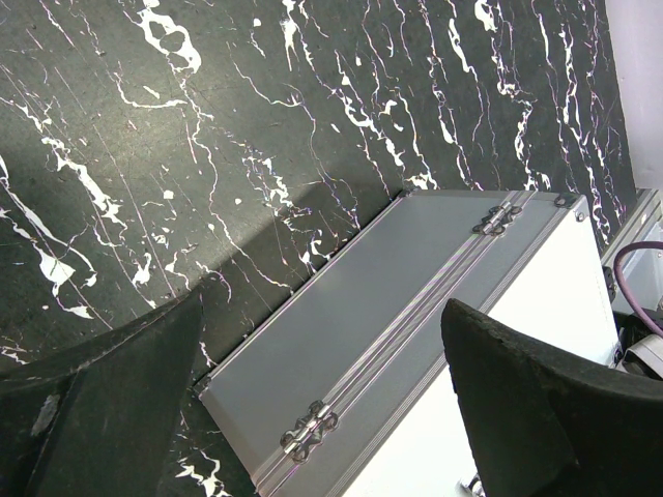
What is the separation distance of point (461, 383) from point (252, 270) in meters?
0.211

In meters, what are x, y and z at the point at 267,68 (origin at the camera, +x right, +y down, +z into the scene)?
(-0.041, -0.132, 0.293)

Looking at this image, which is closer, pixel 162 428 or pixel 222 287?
pixel 162 428

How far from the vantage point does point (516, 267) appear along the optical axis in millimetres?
232

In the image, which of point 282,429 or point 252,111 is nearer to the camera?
point 282,429

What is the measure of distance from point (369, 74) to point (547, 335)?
0.244m

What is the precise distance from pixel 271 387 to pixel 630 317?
0.536 m

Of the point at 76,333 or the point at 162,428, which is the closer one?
the point at 162,428

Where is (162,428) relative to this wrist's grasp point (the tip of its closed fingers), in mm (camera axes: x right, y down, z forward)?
(-44, 31, -35)

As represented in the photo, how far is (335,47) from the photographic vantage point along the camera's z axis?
0.321 metres

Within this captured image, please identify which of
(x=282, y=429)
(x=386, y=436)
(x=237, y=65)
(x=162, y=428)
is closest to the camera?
(x=162, y=428)

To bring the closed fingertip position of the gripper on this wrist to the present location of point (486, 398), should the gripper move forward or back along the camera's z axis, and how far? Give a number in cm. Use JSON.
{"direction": "back", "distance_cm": 4.4}

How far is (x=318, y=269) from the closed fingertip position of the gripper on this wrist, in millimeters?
194

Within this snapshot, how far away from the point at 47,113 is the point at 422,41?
305 millimetres

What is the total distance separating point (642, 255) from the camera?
2.348ft

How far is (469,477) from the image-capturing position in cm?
23.0

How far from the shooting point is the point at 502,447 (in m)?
0.096

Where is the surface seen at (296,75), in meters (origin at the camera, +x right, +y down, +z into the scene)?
(-0.021, -0.133, 0.306)

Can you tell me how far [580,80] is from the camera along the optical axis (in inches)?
20.51

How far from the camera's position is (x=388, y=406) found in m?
0.199

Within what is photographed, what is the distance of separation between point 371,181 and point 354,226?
1.67 inches

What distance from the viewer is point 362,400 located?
20.8cm

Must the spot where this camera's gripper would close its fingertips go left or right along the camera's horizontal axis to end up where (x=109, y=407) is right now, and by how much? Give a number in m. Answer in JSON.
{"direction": "left", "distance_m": 0.045}

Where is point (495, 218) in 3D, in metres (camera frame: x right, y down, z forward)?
(0.117, -0.022, 0.276)

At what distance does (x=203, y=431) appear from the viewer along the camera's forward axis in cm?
30.8

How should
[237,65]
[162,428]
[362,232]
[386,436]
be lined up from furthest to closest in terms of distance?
[362,232] > [237,65] > [386,436] > [162,428]

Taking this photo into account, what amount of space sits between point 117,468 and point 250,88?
0.846 ft
